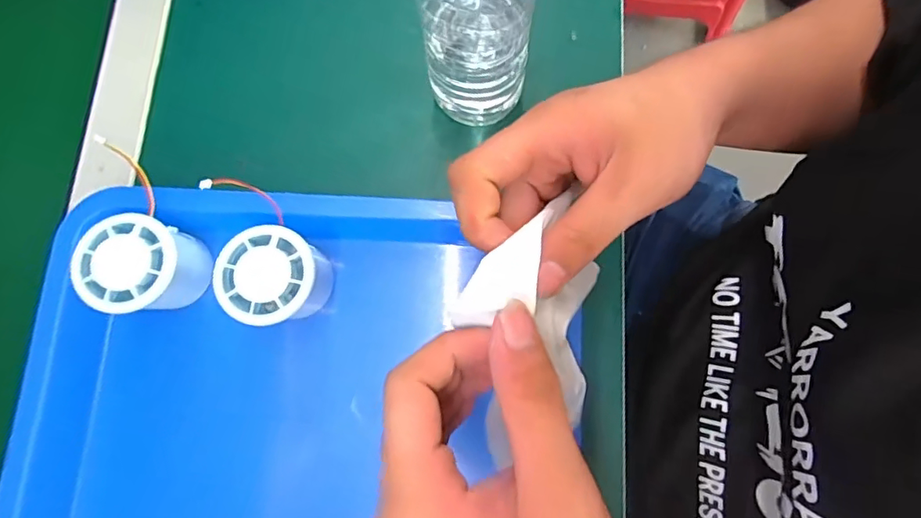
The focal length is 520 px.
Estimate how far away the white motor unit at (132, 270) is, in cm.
32.2
